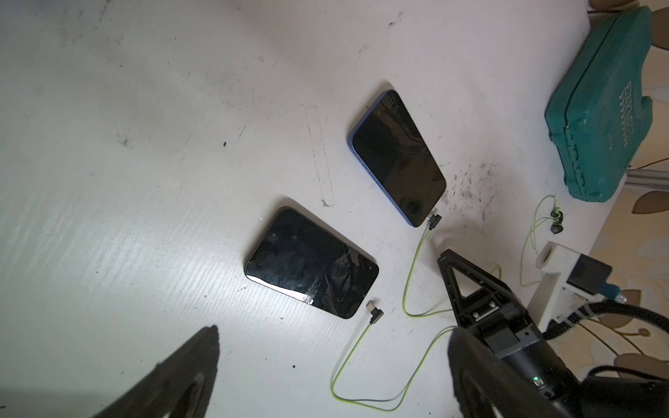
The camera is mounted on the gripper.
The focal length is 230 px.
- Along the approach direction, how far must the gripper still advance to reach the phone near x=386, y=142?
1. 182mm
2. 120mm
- 1
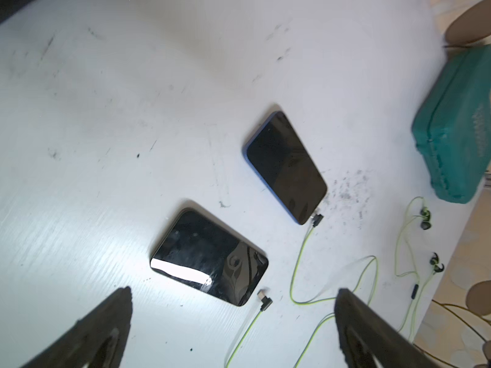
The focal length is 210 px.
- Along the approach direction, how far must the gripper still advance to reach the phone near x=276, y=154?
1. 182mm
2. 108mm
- 1
